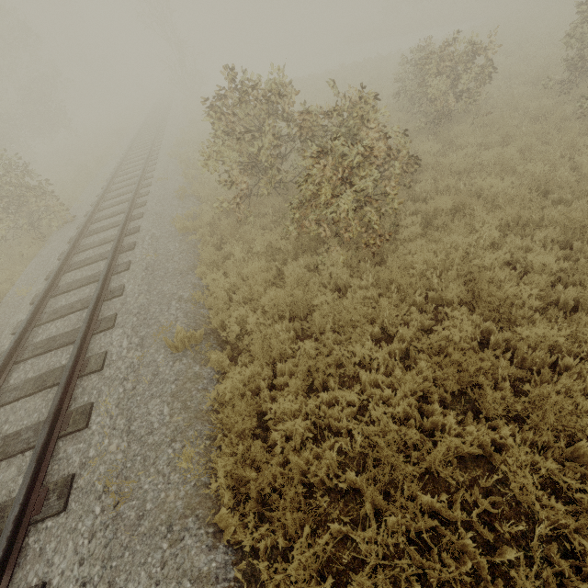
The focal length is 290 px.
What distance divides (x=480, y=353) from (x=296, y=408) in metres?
2.58

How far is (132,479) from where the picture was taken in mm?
3725

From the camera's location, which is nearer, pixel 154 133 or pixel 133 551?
pixel 133 551

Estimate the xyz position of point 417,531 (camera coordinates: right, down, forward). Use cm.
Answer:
(132, 254, 314)

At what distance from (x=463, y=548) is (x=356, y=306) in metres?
3.17

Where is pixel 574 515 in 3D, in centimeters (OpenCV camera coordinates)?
(285, 225, 298)

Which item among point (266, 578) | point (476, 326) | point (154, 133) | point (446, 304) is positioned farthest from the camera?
point (154, 133)

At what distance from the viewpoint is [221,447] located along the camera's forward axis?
13.0ft

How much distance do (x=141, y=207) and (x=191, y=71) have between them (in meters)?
26.4

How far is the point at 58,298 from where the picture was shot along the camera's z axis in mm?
7148

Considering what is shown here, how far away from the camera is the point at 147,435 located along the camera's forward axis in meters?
4.12

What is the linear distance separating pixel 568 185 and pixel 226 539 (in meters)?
9.01

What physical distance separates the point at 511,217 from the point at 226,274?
6185mm

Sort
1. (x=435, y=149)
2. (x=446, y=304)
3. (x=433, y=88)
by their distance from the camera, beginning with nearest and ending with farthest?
(x=446, y=304), (x=435, y=149), (x=433, y=88)

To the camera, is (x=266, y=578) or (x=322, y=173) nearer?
(x=266, y=578)

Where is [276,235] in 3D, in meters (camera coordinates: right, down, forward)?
(-0.43, -1.39, 7.03)

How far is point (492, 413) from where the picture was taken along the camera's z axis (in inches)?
150

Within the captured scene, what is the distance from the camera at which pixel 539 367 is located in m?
4.03

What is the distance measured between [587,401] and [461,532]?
81.9 inches

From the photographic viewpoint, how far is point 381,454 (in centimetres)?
357

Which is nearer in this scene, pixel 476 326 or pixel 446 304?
pixel 476 326

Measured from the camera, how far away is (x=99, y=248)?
28.5ft
